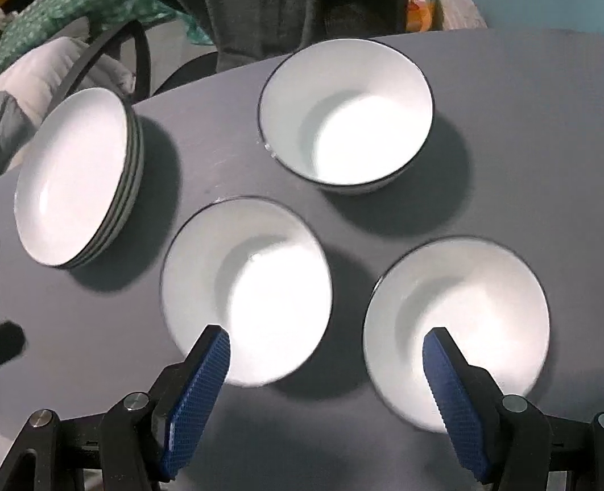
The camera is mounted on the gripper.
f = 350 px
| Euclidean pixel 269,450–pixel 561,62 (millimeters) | 416 |
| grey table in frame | yes |
